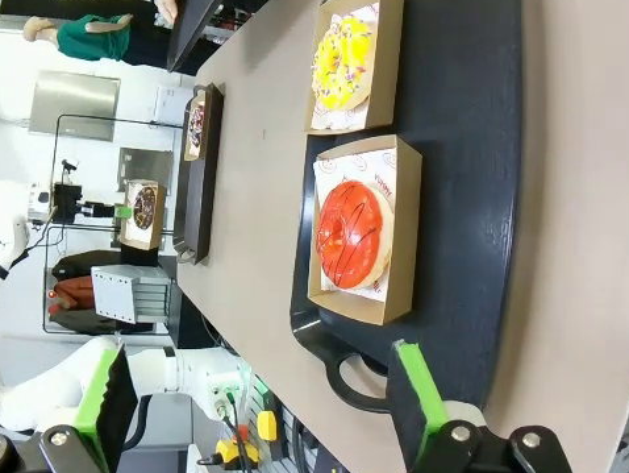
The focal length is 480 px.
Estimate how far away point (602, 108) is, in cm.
21.2
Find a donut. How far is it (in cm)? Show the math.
Pixel: (354, 240)
Edge pixels: (354, 181), (354, 287)
Size in the image = 287 - 181 = 106 px
Physical size: about 8.9 cm
Distance from the camera = focal length * physical size / size in the image = 480 * 8.9 / 106 = 40.3 cm
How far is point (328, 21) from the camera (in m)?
0.474
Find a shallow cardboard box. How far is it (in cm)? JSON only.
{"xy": [369, 311], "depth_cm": 37.0}
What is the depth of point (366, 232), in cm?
37.4
